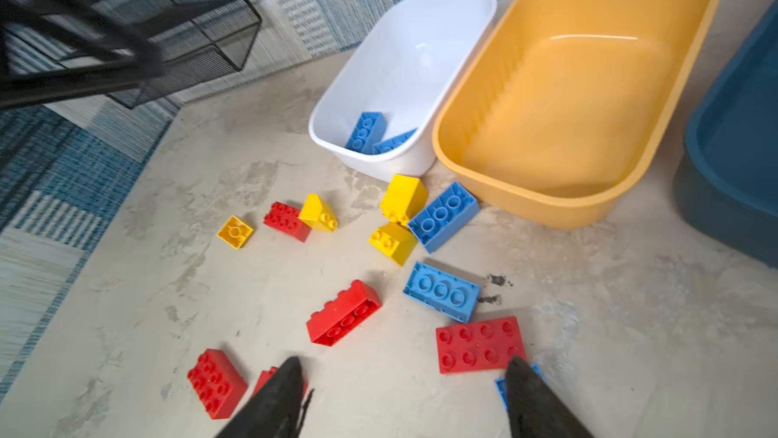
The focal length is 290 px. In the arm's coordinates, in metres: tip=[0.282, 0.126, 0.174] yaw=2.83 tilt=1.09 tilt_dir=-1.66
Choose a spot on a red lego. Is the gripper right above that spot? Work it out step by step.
Red lego: at (476, 347)
Going straight down, the gripper lands at: (482, 400)
Error right in the picture ~ 0.004 m
Error up in the picture ~ 0.031 m
Picture right, in the arm's axes = (cos(yaw), sin(yaw)) = (cos(2.83), sin(2.83)) = (-0.952, 0.307)
Picture up, in the arm's axes = (-sin(yaw), cos(yaw)) = (-0.307, -0.952)
Move = error right * picture right + error up * picture up = 0.004 * (-0.952, 0.307) + 0.031 * (-0.307, -0.952) = (-0.013, -0.028) m
Target = tip + move = (0.282, 0.126) + (-0.013, -0.028) = (0.269, 0.098) m
Distance to move = sqrt((-0.013)**2 + (-0.028)**2) = 0.031 m
Lined up (within 0.02 m)? 0.031 >= 0.02, so no
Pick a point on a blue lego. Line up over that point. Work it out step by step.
Blue lego: at (441, 219)
Going straight down, the gripper lands at: (482, 400)
Error right in the picture ~ -0.013 m
Error up in the picture ~ 0.135 m
Picture right, in the arm's axes = (cos(yaw), sin(yaw)) = (cos(2.83), sin(2.83)) = (-0.952, 0.307)
Picture up, in the arm's axes = (-sin(yaw), cos(yaw)) = (-0.307, -0.952)
Move = error right * picture right + error up * picture up = -0.013 * (-0.952, 0.307) + 0.135 * (-0.307, -0.952) = (-0.029, -0.133) m
Target = tip + move = (0.282, 0.126) + (-0.029, -0.133) = (0.253, -0.007) m
Distance to move = sqrt((-0.029)**2 + (-0.133)**2) = 0.136 m
Lined up before moving (within 0.02 m)? 0.136 >= 0.02, so no
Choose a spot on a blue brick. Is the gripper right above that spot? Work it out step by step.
Blue brick: at (370, 129)
Going straight down, the gripper lands at: (482, 400)
Error right in the picture ~ -0.096 m
Error up in the picture ~ 0.281 m
Picture right, in the arm's axes = (cos(yaw), sin(yaw)) = (cos(2.83), sin(2.83)) = (-0.952, 0.307)
Picture up, in the arm's axes = (-sin(yaw), cos(yaw)) = (-0.307, -0.952)
Move = error right * picture right + error up * picture up = -0.096 * (-0.952, 0.307) + 0.281 * (-0.307, -0.952) = (0.005, -0.297) m
Target = tip + move = (0.282, 0.126) + (0.005, -0.297) = (0.287, -0.171) m
Distance to move = sqrt(0.005**2 + (-0.297)**2) = 0.297 m
Lined up (within 0.02 m)? 0.297 >= 0.02, so no
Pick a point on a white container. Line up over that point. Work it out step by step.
White container: at (401, 71)
Going straight down, the gripper lands at: (482, 400)
Error right in the picture ~ -0.057 m
Error up in the picture ~ 0.391 m
Picture right, in the arm's axes = (cos(yaw), sin(yaw)) = (cos(2.83), sin(2.83)) = (-0.952, 0.307)
Picture up, in the arm's axes = (-sin(yaw), cos(yaw)) = (-0.307, -0.952)
Move = error right * picture right + error up * picture up = -0.057 * (-0.952, 0.307) + 0.391 * (-0.307, -0.952) = (-0.066, -0.390) m
Target = tip + move = (0.282, 0.126) + (-0.066, -0.390) = (0.216, -0.264) m
Distance to move = sqrt((-0.066)**2 + (-0.390)**2) = 0.396 m
Lined up before moving (within 0.02 m)? 0.396 >= 0.02, so no
